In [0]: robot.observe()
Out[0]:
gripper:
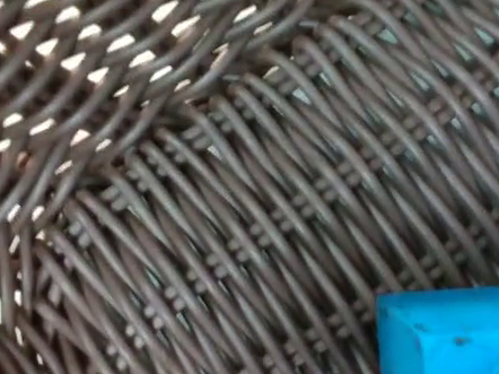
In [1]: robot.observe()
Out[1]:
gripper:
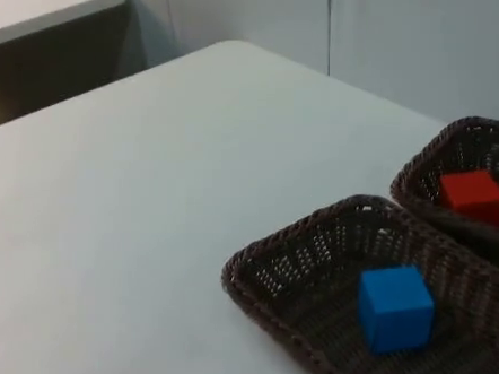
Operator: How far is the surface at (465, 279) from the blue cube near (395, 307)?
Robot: 8.6 cm.
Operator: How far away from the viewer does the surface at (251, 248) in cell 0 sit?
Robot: 13.9 cm.
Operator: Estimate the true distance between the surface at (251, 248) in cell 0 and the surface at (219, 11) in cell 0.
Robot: 4.6 cm.
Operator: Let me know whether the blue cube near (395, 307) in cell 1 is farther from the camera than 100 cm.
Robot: No.
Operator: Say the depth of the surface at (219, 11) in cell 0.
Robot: 12.9 cm.
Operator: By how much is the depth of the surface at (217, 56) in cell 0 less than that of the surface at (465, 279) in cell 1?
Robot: 44.4 cm.
